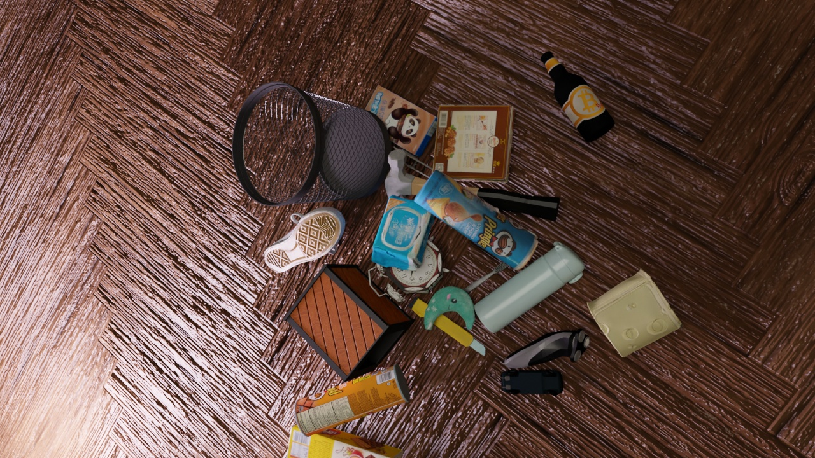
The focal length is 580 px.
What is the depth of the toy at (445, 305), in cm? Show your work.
Edge pixels: (423, 315), (474, 315)
True size across the line of sight ≈ 9.8 cm
Apparent size = 474 − 423 = 51 px
Distance = focal length × true size / apparent size = 580 × 9.8 / 51 = 111.5 cm
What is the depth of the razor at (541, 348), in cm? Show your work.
Edge pixels: (507, 357), (587, 347)
True size across the line of sight ≈ 14.6 cm
Apparent size = √((587 − 507)² + (357 − 347)²) = 81 px
Distance = focal length × true size / apparent size = 580 × 14.6 / 81 = 104.5 cm
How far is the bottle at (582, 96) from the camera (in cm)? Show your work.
Edge pixels: (542, 54), (603, 134)
True size across the line of sight ≈ 18.3 cm
Apparent size = √((603 − 542)² + (134 − 54)²) = 101 px
Distance = focal length × true size / apparent size = 580 × 18.3 / 101 = 105.1 cm
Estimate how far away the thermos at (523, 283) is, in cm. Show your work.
Edge pixels: (484, 325), (575, 253)
True size across the line of sight ≈ 21.2 cm
Apparent size = √((575 − 484)² + (325 − 253)²) = 116 px
Distance = focal length × true size / apparent size = 580 × 21.2 / 116 = 106.0 cm
